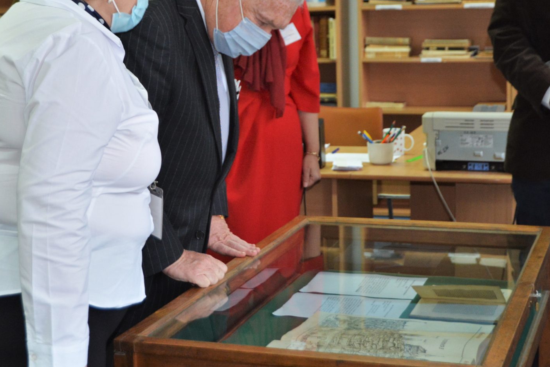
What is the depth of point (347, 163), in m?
3.793
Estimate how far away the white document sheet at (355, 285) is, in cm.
177.8
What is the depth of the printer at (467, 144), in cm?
346.9
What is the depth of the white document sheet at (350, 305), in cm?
163.9
